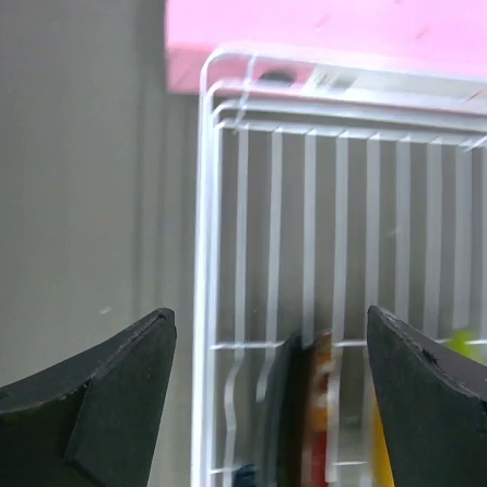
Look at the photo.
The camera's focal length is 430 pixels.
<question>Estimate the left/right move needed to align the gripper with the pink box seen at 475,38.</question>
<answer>17.0 cm right</answer>
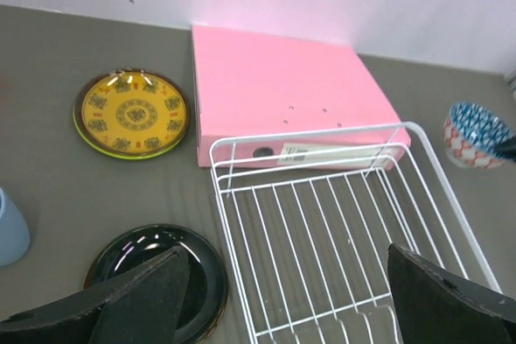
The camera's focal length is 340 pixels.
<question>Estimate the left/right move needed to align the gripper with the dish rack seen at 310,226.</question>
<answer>3.5 cm right</answer>
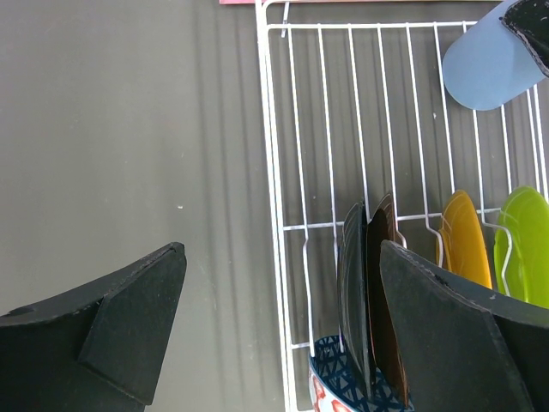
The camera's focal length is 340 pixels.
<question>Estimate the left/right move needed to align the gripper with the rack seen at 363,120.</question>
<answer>8.2 cm right</answer>
